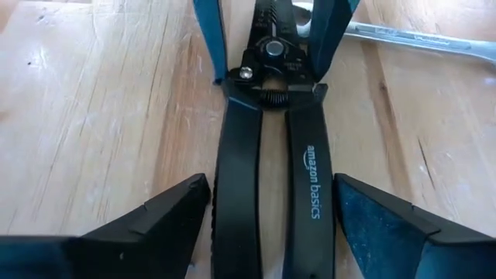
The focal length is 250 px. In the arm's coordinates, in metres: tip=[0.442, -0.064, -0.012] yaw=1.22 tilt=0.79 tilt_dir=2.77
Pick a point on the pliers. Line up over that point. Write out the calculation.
Pliers: pixel (308, 186)
Where the gripper would land: (272, 185)
Error right in the picture ≈ 0.012 m
Error up in the picture ≈ -0.004 m
Picture right, in the arm's axes = (cos(yaw), sin(yaw)) = (cos(1.22), sin(1.22)) = (0.344, 0.939)
Picture up, in the arm's axes = (-sin(yaw), cos(yaw)) = (-0.939, 0.344)
Move = error right × picture right + error up × picture up = 0.012 × (0.344, 0.939) + (-0.004) × (-0.939, 0.344) = (0.008, 0.010) m
New position = tip + move = (0.442, -0.064) + (0.008, 0.010) = (0.450, -0.054) m
Length of the move = √(0.008² + 0.010²) = 0.013 m
Lined up before the move (within 0.02 m)? 0.013 < 0.02, so yes
